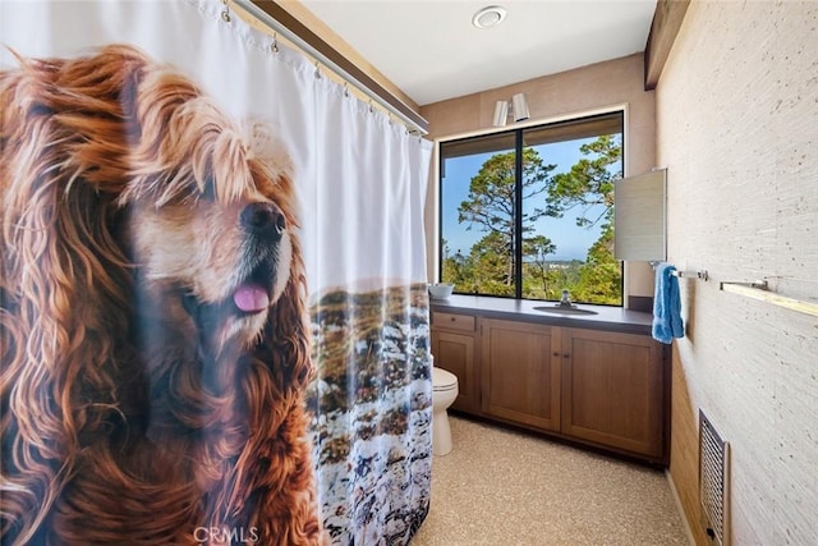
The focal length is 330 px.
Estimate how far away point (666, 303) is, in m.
1.501
